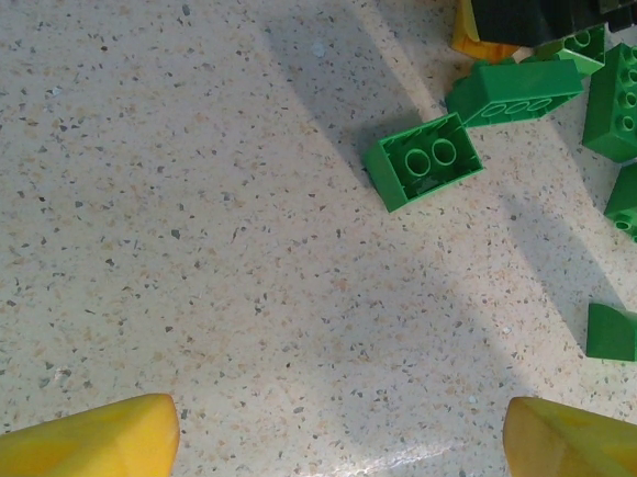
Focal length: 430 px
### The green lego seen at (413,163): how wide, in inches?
1.2 in

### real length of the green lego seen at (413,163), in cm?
5.2 cm

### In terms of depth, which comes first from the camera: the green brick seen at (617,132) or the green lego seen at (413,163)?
The green lego

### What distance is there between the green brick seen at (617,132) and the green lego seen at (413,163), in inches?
5.4 in

